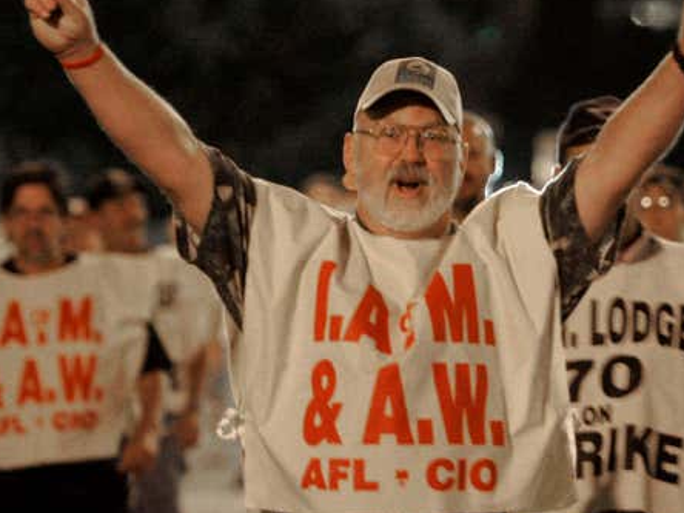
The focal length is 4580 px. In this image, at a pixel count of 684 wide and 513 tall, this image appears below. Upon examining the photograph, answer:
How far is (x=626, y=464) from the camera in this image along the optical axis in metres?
13.3

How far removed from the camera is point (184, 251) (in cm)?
992

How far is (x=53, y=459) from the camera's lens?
57.2 ft

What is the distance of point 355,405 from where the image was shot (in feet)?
32.0

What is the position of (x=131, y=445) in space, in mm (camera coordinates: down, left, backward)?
(759, 842, -18334)

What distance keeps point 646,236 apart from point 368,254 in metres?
3.93

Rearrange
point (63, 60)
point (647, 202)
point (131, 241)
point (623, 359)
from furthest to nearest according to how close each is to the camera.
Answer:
point (131, 241) > point (647, 202) > point (623, 359) > point (63, 60)

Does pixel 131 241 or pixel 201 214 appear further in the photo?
pixel 131 241

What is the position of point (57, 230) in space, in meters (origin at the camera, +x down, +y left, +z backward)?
(-0.10, 1.13, -18.15)

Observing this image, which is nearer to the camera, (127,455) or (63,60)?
(63,60)

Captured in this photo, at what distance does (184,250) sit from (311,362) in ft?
1.25

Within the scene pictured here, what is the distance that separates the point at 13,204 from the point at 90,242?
18.2 ft

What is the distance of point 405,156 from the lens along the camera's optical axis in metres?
10.0

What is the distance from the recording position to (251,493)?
986 centimetres

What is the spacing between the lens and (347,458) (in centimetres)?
971

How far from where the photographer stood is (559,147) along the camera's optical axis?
14.2 metres

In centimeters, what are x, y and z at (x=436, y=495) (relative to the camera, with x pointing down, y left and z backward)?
(51, -20, -974)

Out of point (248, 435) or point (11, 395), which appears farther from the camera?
point (11, 395)

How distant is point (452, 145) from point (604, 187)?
2.26ft

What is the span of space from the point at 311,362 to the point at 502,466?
466mm

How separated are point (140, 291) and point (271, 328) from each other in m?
8.59

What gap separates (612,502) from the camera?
13.2 m

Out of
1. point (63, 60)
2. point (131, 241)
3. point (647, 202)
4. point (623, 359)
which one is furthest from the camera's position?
point (131, 241)
